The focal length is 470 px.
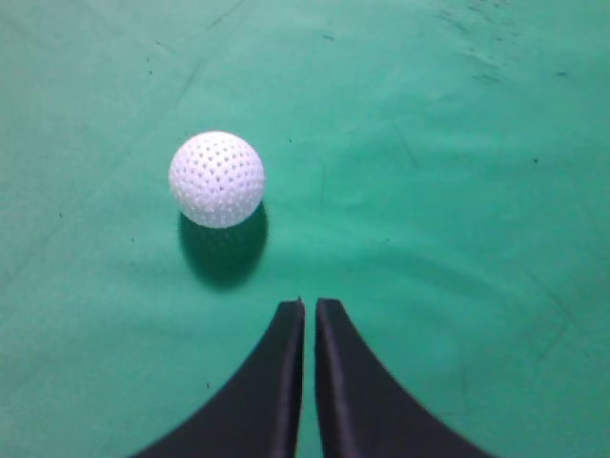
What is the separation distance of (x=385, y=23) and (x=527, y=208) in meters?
0.119

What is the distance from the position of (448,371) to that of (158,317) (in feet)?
0.432

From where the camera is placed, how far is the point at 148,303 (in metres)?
0.209

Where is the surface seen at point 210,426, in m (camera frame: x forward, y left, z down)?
(0.067, 0.014, 0.030)

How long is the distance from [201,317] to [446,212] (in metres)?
0.125

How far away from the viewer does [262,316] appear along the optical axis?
0.693 feet

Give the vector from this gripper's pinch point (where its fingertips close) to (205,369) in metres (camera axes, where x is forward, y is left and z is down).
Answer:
(0.085, 0.046, 0.036)

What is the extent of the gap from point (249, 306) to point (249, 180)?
0.197 feet

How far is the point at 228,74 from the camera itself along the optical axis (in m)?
0.234

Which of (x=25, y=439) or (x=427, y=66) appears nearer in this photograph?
(x=25, y=439)

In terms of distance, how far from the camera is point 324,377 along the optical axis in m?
0.095

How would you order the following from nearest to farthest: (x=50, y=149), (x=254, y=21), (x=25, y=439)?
(x=25, y=439), (x=50, y=149), (x=254, y=21)

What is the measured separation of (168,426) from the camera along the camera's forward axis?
19.9cm

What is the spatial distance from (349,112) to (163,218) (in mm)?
104

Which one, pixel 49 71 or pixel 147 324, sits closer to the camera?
pixel 147 324

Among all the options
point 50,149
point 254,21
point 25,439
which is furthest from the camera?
point 254,21

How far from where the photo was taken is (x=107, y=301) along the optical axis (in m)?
0.208

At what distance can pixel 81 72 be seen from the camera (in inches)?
9.01

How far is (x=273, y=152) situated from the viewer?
0.747ft

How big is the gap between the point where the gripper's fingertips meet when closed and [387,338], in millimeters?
102

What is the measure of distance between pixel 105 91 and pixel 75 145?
30 millimetres

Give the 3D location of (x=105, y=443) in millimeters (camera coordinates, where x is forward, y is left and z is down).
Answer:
(197, 83, 95)

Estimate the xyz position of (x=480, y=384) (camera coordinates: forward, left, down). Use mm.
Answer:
(212, -79, 76)

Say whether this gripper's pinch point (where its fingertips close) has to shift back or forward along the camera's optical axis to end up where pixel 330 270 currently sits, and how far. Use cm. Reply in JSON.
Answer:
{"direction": "forward", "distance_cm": 9.7}

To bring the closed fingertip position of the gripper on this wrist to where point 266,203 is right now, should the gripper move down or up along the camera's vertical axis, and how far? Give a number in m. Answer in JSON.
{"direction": "up", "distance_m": 0.036}

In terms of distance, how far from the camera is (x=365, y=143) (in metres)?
0.232
